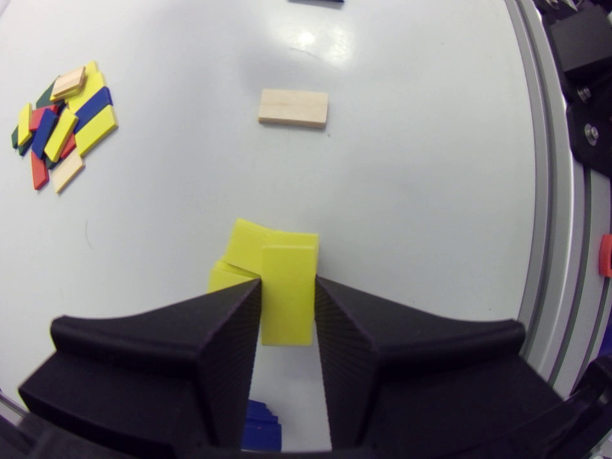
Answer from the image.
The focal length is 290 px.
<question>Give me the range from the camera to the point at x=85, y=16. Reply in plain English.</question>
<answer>The point at x=85, y=16 has a depth from the camera of 17.6 centimetres.</answer>
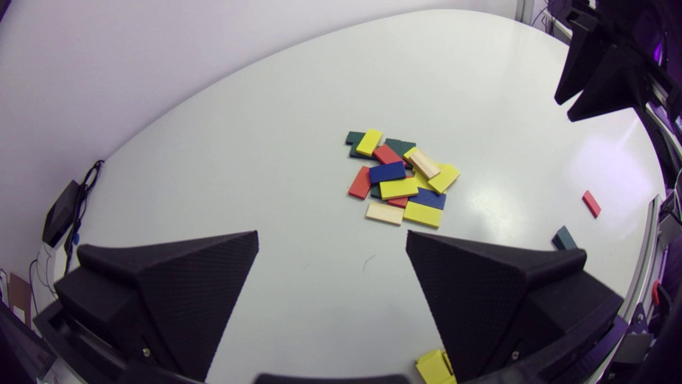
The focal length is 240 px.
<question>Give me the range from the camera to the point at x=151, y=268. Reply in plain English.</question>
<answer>The point at x=151, y=268 has a depth from the camera of 4.3 centimetres.</answer>
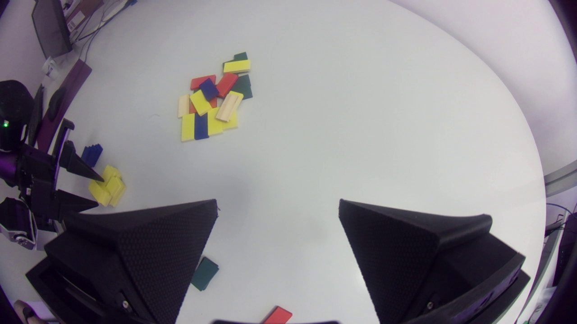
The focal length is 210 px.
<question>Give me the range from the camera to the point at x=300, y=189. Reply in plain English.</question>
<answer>The point at x=300, y=189 has a depth from the camera of 24.2 centimetres.</answer>
